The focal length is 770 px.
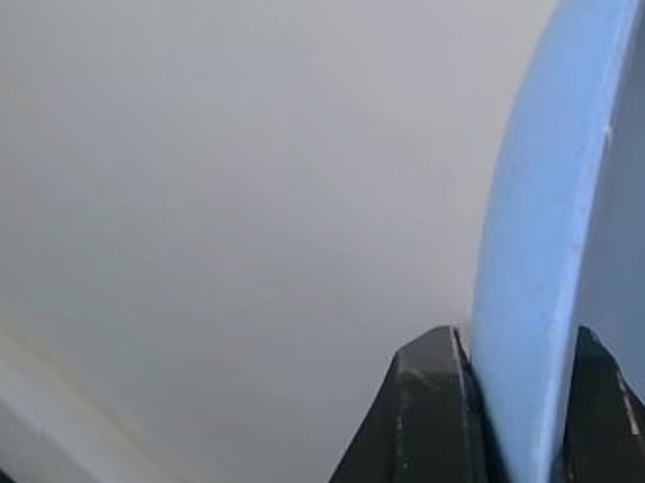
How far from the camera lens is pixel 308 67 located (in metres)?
0.806

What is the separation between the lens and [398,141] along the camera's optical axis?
0.794m

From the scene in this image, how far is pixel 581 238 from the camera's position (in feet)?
0.220

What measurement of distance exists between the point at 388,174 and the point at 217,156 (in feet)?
0.718

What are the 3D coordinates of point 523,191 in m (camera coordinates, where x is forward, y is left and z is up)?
(0.078, -0.021, 0.005)

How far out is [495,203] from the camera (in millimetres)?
84

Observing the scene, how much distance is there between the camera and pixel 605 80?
2.86 inches

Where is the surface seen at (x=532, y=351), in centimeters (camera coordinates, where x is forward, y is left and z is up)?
(6.8, -1.9, -1.0)

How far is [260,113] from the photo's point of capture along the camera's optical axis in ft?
2.820

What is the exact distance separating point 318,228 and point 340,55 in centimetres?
21.0

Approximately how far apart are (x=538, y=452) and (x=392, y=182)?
764 mm

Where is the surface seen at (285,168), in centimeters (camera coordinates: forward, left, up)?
(88.1, 3.9, 8.0)

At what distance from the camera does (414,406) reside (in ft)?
0.226

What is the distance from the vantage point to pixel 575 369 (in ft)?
0.227

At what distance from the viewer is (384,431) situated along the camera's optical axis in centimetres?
6.8
